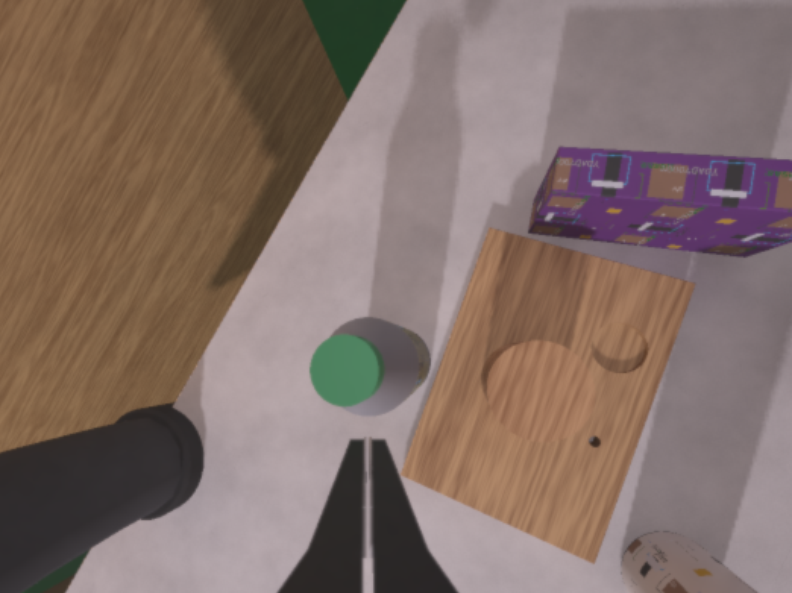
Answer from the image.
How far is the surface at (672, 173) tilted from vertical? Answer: 90 degrees
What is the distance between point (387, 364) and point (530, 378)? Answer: 3.1 in
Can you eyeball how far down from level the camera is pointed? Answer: 78 degrees
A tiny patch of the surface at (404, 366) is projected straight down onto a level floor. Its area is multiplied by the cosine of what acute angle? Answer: 65 degrees
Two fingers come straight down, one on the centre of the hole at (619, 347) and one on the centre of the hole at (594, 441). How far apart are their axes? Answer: 2.4 in
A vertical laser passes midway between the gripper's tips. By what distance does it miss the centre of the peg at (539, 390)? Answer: 2.9 in
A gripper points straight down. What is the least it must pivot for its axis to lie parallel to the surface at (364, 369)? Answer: 90 degrees
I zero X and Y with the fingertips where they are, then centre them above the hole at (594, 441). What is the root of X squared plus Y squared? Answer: 4.5 in
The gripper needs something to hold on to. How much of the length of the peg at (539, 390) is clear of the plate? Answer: 2.5 in
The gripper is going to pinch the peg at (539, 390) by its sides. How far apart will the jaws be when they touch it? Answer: 2.0 in
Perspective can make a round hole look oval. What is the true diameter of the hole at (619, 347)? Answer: 1.3 in
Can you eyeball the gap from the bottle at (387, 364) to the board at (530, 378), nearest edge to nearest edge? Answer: 0.2 in
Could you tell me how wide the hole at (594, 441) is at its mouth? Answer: 0.3 in
